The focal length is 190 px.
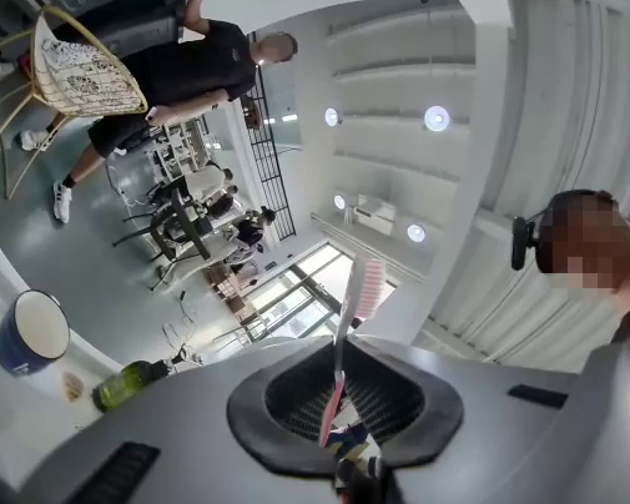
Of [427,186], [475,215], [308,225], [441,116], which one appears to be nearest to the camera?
[475,215]

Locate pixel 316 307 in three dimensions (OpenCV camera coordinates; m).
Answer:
(0.019, 1.682, 5.594)

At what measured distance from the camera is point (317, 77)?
15.738ft

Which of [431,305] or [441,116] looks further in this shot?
[441,116]

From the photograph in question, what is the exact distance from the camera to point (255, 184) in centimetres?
567.8

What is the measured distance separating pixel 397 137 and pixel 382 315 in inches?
196.89

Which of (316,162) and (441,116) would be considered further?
(316,162)

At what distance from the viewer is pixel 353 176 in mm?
6465

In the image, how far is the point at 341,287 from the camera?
19.306 feet

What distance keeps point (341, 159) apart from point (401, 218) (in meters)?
3.18

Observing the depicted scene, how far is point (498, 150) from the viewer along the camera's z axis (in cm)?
84.6

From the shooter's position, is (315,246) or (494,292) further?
(315,246)

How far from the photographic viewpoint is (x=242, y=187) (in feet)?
18.99

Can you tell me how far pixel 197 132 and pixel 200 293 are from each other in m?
4.19

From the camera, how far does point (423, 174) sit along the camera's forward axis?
435.3 cm

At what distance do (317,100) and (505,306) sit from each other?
717.2 cm

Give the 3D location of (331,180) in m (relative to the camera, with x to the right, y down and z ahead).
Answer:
(0.610, -2.875, 7.222)

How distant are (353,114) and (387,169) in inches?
91.49

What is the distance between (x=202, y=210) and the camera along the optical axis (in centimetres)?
157.4

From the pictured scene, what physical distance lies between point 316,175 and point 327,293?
4371mm

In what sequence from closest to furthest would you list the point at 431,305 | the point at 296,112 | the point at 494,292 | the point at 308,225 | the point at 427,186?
the point at 494,292 < the point at 431,305 < the point at 427,186 < the point at 296,112 < the point at 308,225

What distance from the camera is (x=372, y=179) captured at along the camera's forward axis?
5880 mm

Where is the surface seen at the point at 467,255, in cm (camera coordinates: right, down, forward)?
(152.6, 3.7, 154.4)
